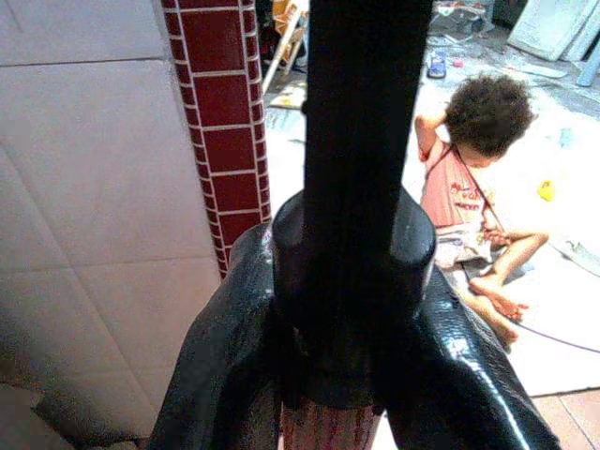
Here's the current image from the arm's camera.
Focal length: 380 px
Range to pixel (x=202, y=250)? Tell me briefly.
Answer:
Maybe 466 mm.
Is pixel (x=95, y=255) more than 600 mm from where the picture was taken? (yes/no)
Answer:
No.
Which is nearer in depth, pixel (x=182, y=218) or pixel (x=28, y=98)? Tell me briefly.
Answer:
Pixel (x=28, y=98) is nearer.
Now find how far pixel (x=202, y=250) is from pixel (x=95, y=255). Tell me briefly.
Answer:
They're about 128 mm apart.
What's the range from the camera to pixel (x=137, y=316)? Tell me briefly.
Answer:
About 534 mm.
What's the z-distance of pixel (x=546, y=398) from the camera? Tell me briefly.
Answer:
Around 837 mm.
I need to know: is pixel (x=511, y=232) over 2000 mm from the camera? (yes/no)
Answer:
No.
